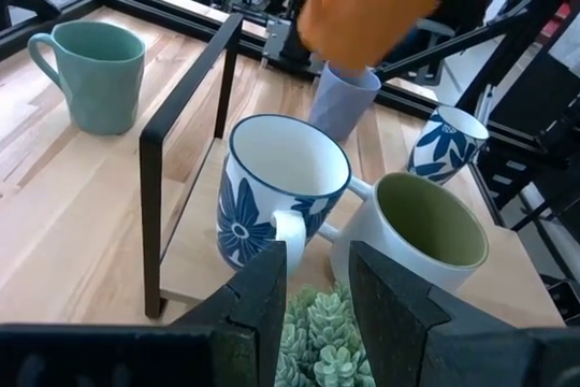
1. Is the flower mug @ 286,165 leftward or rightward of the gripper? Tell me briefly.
My answer: left.
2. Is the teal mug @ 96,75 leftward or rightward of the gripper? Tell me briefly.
My answer: left.
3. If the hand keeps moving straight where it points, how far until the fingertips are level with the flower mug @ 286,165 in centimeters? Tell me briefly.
About 14.5 cm, forward only.
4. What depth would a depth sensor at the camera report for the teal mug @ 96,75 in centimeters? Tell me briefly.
34.6 cm, roughly.
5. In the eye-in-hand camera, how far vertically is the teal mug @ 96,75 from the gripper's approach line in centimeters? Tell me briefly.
5.1 cm up in the wrist view.
